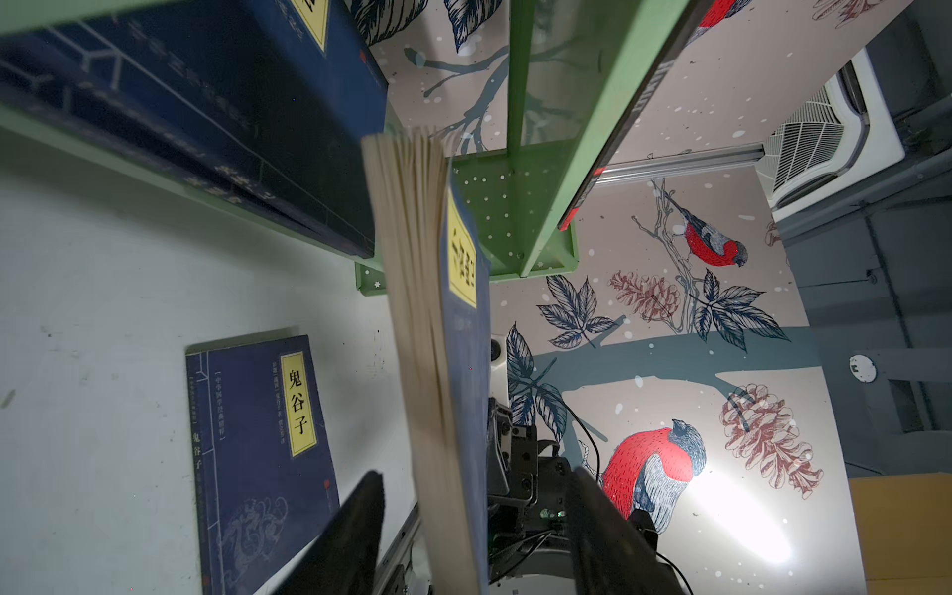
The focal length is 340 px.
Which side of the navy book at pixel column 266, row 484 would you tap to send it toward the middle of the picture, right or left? left
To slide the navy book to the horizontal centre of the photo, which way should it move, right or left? right
